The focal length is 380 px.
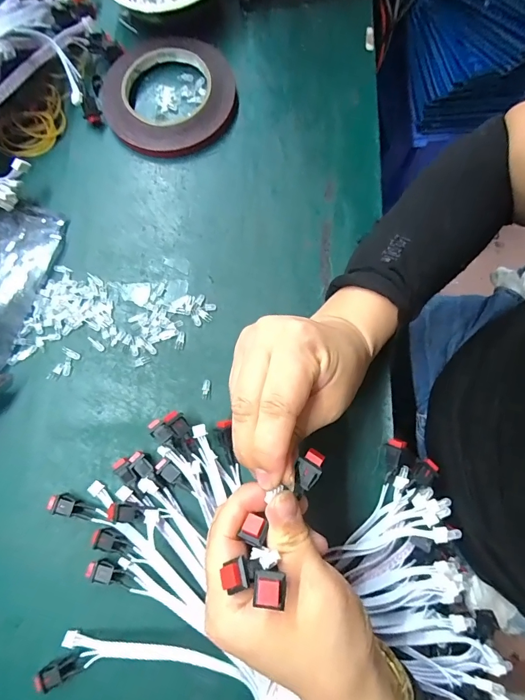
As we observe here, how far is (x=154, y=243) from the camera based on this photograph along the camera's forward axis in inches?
12.95

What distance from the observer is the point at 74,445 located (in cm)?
29.1

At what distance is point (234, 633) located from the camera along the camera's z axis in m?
0.171

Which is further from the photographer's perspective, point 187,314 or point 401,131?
point 401,131

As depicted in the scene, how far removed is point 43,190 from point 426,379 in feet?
1.383

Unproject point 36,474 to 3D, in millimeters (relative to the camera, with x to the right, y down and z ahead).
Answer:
(-171, 94, 286)

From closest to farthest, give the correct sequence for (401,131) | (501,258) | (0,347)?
1. (0,347)
2. (501,258)
3. (401,131)

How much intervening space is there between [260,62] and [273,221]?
0.552 feet

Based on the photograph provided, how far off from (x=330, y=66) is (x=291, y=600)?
0.441 meters

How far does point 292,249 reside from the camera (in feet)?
1.078

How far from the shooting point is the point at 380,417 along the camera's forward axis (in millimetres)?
294

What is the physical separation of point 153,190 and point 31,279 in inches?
5.10

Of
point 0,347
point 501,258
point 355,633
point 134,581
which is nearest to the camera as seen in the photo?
point 355,633

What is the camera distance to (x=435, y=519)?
251mm

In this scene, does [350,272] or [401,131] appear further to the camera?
[401,131]

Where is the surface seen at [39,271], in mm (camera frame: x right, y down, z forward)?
(-188, -66, 319)

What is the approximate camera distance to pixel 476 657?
0.887 feet

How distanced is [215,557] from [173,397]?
0.140m

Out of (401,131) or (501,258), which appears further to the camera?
(401,131)

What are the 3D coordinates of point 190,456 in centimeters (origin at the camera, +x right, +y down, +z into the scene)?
(-5.2, 7.7, 27.1)

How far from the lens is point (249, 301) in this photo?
1.043 ft

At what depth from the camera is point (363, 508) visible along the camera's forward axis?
0.280 m

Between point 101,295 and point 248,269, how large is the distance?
0.125m
